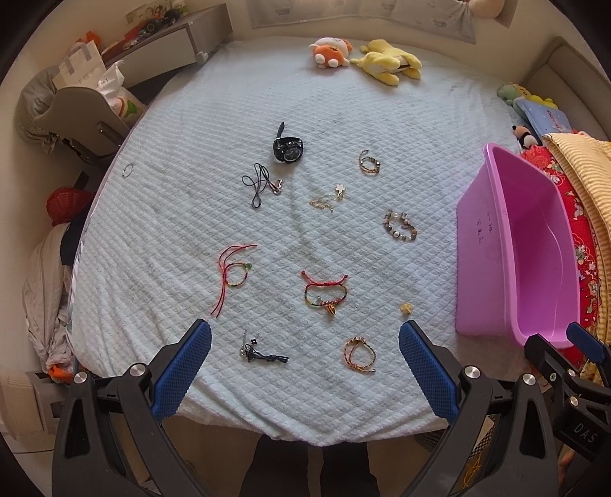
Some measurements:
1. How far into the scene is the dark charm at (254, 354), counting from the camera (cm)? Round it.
37 cm
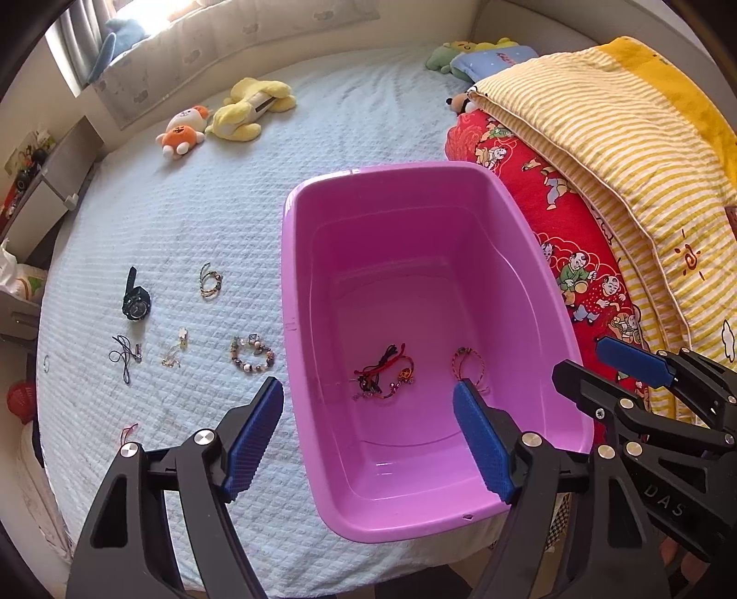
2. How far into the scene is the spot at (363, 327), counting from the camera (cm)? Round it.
41 cm
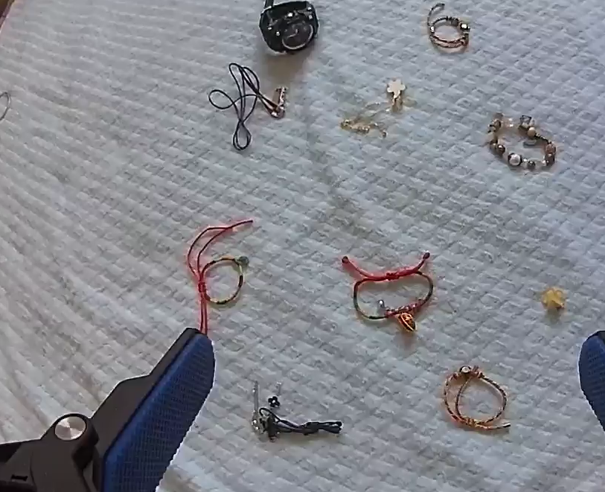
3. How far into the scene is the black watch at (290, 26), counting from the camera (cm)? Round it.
47 cm
